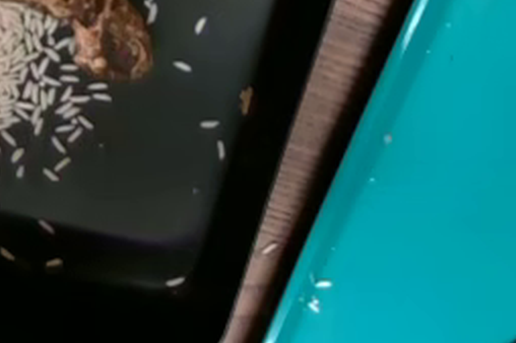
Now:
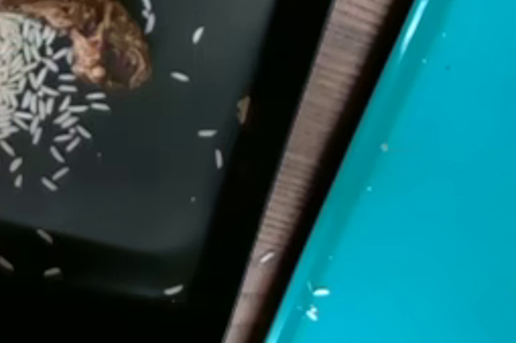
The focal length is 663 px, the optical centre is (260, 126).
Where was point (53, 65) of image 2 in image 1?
[55, 56]
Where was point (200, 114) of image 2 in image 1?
[202, 105]
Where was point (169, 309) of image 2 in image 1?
[170, 301]
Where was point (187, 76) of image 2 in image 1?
[190, 66]
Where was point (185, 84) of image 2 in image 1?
[188, 74]
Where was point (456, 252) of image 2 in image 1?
[458, 245]
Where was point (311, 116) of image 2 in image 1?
[314, 108]
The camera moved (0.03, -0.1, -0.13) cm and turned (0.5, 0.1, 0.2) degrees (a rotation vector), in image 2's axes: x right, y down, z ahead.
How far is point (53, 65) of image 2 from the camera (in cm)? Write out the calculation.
Same point in image 1: (55, 56)
Lens distortion: small
Corrected for the turn = (55, 56) rotated by (-0.5, -0.1, -0.2) degrees = (54, 63)
Disparity in y = 63 - 65 = -2 px, too small to triangulate
Depth by eye: about 22.1 cm
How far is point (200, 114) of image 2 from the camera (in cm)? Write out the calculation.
Same point in image 1: (202, 105)
Lens distortion: small
Corrected for the turn = (202, 105) rotated by (-0.5, -0.1, -0.2) degrees = (201, 111)
Disparity in y = 111 - 114 = -3 px, too small to triangulate
Depth by eye: about 23.2 cm
